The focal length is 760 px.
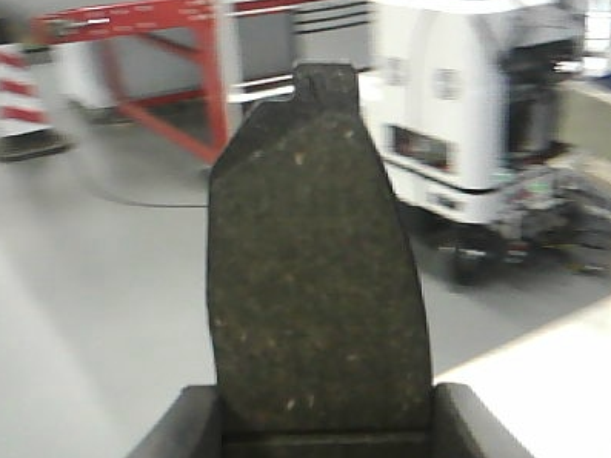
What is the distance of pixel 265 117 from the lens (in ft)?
0.39

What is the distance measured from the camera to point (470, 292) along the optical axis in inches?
91.02

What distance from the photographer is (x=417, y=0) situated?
84.63 inches

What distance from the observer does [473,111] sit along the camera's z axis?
6.800 feet

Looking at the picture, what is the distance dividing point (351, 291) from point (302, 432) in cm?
2.2

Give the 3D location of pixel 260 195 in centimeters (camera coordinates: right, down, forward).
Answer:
(-0.7, -0.5, 11.7)

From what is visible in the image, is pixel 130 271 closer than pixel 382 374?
No

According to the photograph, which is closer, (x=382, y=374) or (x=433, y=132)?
(x=382, y=374)

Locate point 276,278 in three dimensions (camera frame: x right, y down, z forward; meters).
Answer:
(-0.004, 0.008, 0.115)

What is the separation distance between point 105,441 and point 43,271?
3.286ft

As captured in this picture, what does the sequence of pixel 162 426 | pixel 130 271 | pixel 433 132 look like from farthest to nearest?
pixel 130 271 → pixel 433 132 → pixel 162 426

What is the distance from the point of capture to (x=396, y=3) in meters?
2.22

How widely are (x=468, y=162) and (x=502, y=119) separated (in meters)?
0.15

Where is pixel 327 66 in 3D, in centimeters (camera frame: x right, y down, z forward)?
(0.4, -2.7, 12.6)

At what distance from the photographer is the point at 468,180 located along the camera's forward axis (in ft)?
7.08

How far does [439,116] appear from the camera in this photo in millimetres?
2183

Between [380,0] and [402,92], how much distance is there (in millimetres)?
276

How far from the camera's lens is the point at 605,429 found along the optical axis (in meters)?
0.50

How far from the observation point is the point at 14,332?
7.366 feet

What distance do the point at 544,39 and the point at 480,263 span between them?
68.0cm

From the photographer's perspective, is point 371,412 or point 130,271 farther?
point 130,271

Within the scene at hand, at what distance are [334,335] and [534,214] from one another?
2288mm

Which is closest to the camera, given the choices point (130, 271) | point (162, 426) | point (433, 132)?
point (162, 426)
